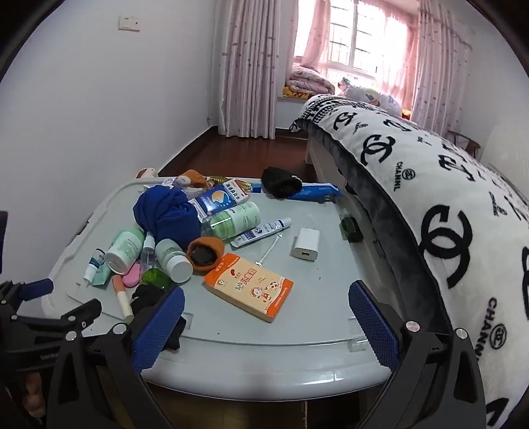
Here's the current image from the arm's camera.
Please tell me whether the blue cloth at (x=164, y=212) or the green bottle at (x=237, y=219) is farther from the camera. The green bottle.
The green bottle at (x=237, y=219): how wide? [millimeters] Approx. 45 mm.
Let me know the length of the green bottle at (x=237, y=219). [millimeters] Approx. 105 mm.
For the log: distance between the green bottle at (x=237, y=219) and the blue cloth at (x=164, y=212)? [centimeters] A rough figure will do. Approx. 12 cm.
